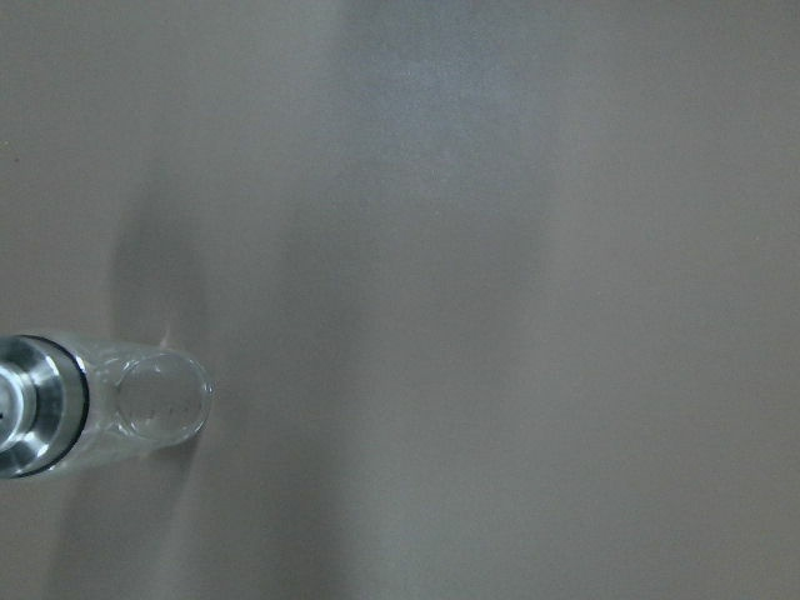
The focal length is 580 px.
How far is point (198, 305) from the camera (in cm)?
37.4
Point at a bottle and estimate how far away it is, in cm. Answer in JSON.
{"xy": [84, 400], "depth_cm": 21.9}
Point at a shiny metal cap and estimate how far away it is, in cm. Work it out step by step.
Position in the image: (43, 381)
Edge pixels: (44, 339), (44, 469)
Size in the image = 469 − 339 = 130 px
Real size ≈ 4.8 cm
Distance = focal length × real size ÷ size in the image = 580 × 4.8 ÷ 130 = 21.4 cm
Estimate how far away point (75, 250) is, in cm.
37.4
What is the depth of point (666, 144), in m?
0.400
